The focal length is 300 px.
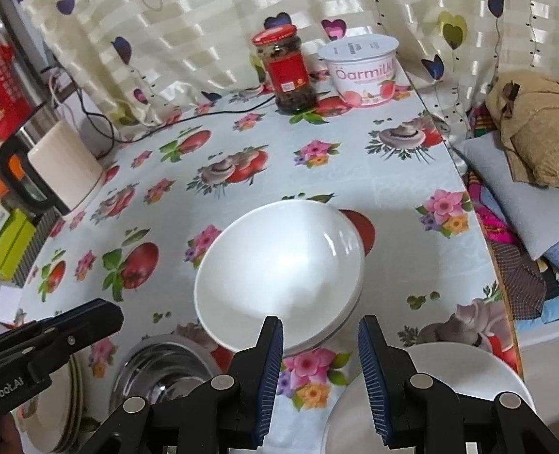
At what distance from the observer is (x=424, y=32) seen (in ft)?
1.241

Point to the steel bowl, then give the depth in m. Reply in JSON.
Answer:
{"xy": [158, 374], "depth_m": 0.214}

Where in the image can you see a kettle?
(56,165)

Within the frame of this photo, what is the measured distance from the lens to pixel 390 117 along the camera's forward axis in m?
0.362

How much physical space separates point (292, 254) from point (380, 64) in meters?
0.293

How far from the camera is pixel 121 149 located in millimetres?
657

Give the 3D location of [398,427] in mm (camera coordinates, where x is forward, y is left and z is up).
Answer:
(58, -29, -51)

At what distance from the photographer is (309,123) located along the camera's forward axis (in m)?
0.408

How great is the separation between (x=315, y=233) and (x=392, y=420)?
14.7 centimetres

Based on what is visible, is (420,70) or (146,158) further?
(146,158)

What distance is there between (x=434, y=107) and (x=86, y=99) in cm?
73.0

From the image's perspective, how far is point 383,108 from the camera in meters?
0.380

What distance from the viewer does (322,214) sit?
197 millimetres

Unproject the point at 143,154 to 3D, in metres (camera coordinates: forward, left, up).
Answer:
(0.564, 0.285, 0.152)

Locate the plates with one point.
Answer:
[56,413]

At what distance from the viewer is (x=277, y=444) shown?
171 millimetres

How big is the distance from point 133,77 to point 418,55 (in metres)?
0.531

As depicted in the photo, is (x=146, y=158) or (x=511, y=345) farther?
(x=146, y=158)

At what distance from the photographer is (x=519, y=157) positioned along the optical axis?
0.380m
